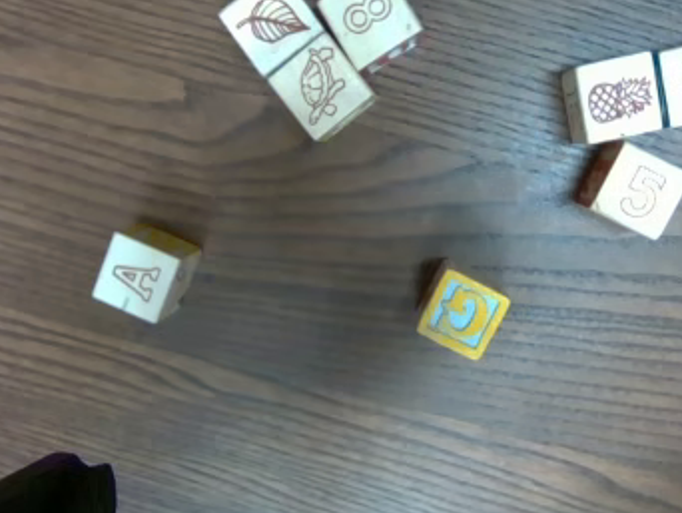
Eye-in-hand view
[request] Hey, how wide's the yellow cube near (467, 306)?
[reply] 3.3 centimeters
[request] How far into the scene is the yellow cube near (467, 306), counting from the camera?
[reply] 26.5 centimeters
